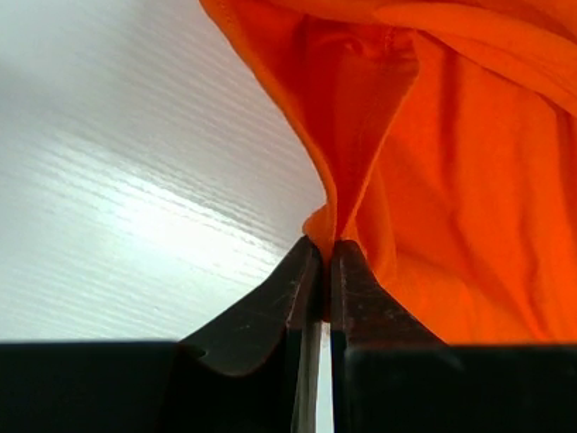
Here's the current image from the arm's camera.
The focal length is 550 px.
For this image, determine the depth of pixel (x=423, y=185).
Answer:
Somewhere near 12.0 inches.
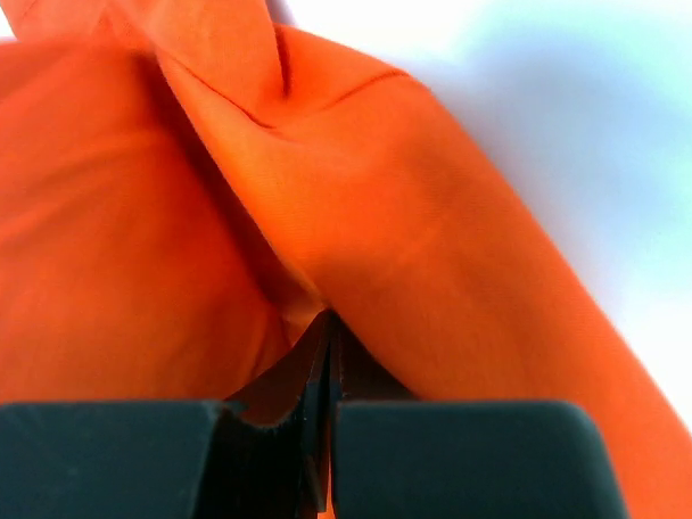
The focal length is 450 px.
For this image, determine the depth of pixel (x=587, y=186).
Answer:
Somewhere near 3.6 inches.
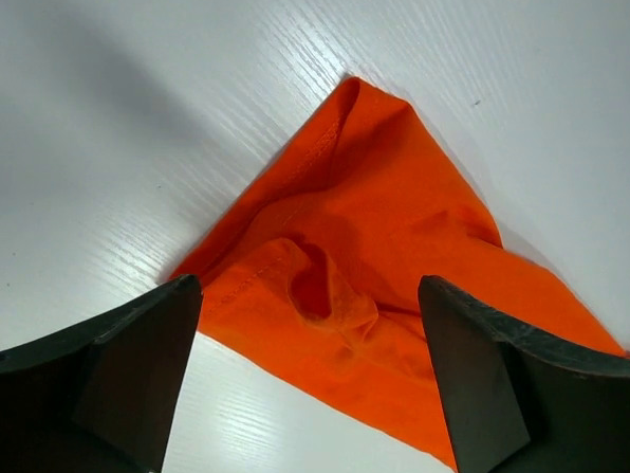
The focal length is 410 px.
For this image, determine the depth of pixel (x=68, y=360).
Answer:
Somewhere near 3.0 inches.
